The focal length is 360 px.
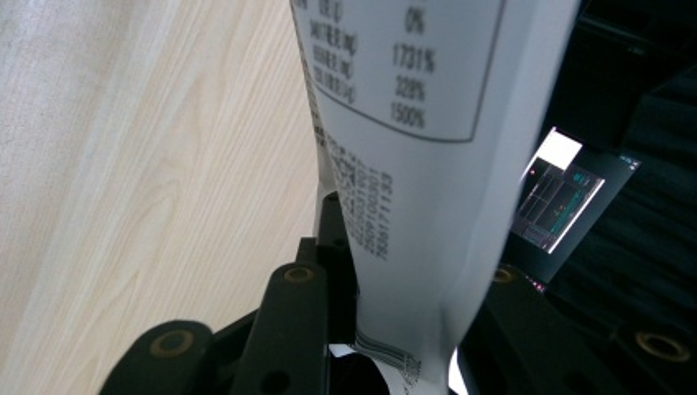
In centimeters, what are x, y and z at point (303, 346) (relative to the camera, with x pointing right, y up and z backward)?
(-0.7, -2.3, -5.5)

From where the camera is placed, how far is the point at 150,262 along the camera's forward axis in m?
0.278

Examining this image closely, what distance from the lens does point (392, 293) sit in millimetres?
72

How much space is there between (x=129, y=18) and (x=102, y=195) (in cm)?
10.3

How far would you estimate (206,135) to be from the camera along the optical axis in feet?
0.844

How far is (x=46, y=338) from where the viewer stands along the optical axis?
0.235 meters

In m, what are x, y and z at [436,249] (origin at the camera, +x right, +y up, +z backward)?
(0.015, -0.009, -0.061)

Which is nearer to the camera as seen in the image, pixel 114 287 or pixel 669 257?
pixel 114 287

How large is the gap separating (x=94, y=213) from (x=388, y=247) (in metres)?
0.220

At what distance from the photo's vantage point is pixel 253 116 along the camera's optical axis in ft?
0.946

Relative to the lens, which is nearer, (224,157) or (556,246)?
(224,157)

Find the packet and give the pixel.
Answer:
(411, 124)

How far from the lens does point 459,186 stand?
2.08 inches

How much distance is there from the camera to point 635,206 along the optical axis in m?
1.480

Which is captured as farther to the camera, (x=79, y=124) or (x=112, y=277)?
(x=112, y=277)

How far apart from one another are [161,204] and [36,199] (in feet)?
0.253

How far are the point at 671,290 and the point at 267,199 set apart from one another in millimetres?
1881

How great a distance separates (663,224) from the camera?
1464 millimetres
